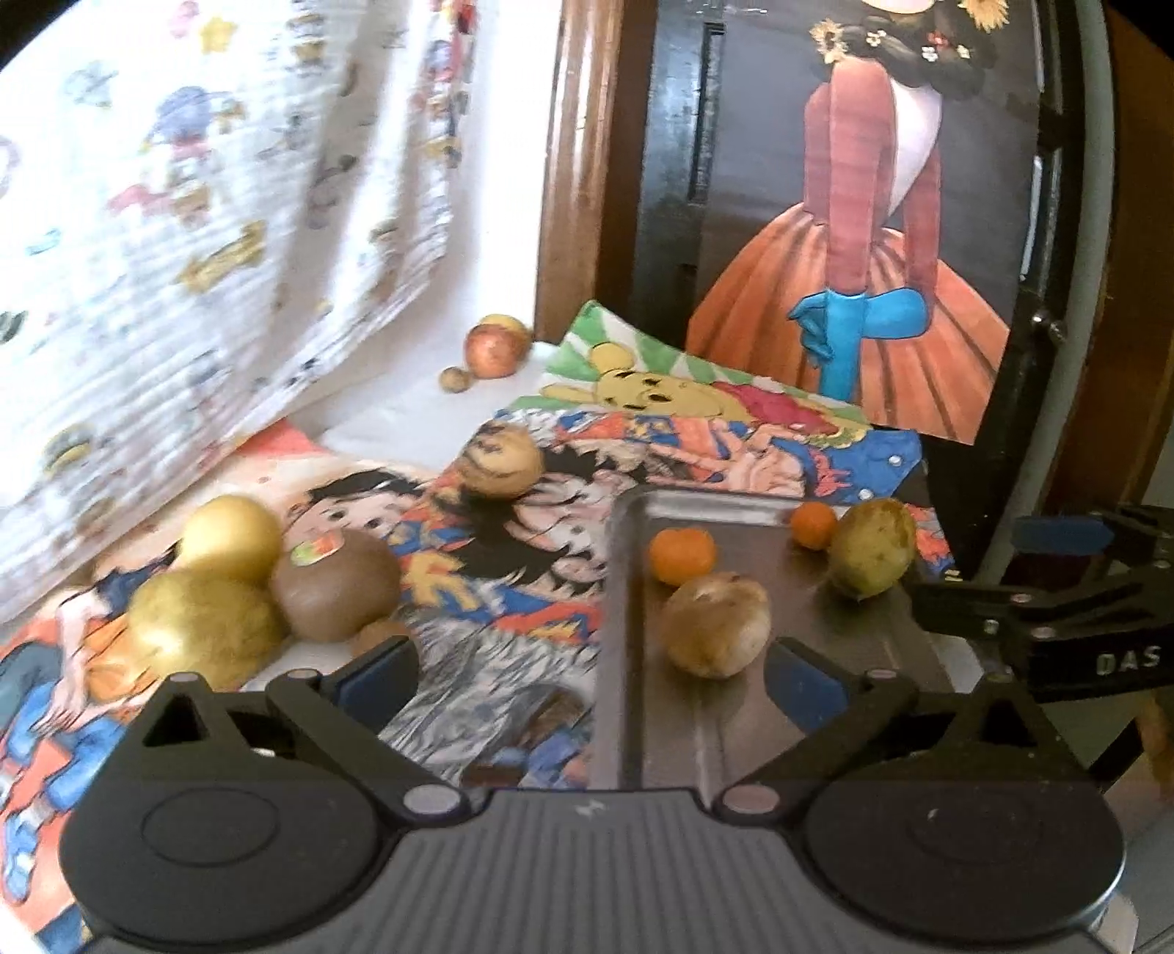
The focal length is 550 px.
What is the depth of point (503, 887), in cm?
4.2
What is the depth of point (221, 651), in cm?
17.1
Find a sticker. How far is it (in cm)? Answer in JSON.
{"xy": [312, 551], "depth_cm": 20.9}
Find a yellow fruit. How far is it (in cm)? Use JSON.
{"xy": [874, 548], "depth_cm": 27.0}
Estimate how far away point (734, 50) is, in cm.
59.4
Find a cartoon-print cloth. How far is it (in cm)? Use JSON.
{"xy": [226, 183], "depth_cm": 21.9}
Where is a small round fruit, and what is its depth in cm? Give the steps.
Location: (682, 555)
Opposite edges: (649, 560), (716, 552)
Apparent size = √((716 - 649)² + (560 - 552)²) = 67 px
Physical size ≈ 3.7 cm
Depth = focal length × physical size / apparent size = 550 × 3.7 / 67 = 30.4 cm
